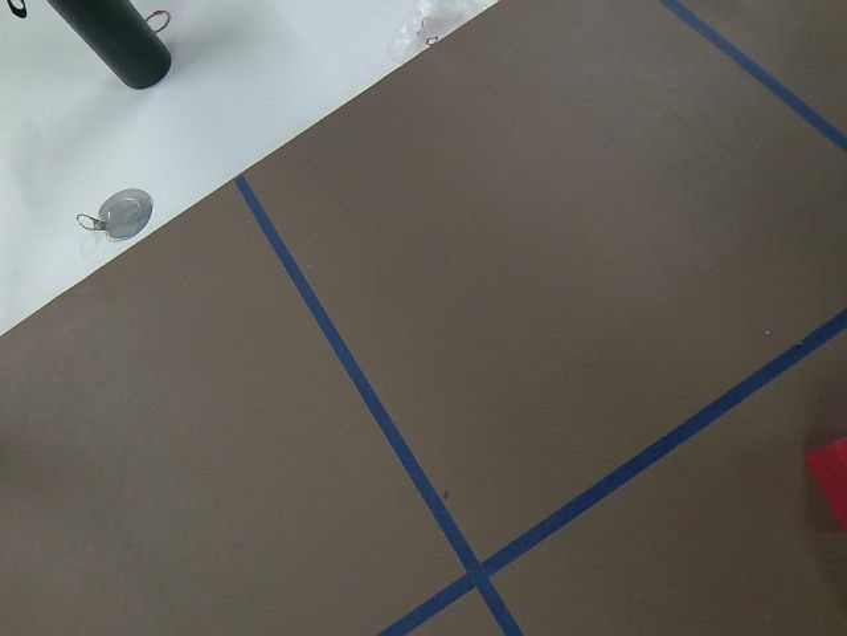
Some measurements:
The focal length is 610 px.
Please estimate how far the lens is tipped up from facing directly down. roughly 23°
